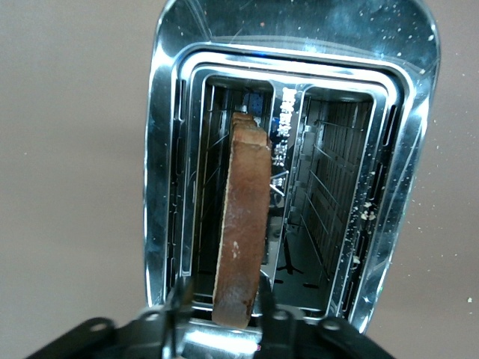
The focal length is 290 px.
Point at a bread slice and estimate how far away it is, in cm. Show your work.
Pixel: (247, 197)
Edges: (222, 220), (266, 224)
Size in the image = √((266 − 222)² + (224 − 220)²) = 44 px
Actual size ≈ 1.9 cm
Depth = focal length × actual size ÷ size in the image = 290 × 1.9 ÷ 44 = 12.5 cm
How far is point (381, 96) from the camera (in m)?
0.146
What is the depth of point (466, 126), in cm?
32.0
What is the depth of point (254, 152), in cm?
13.3
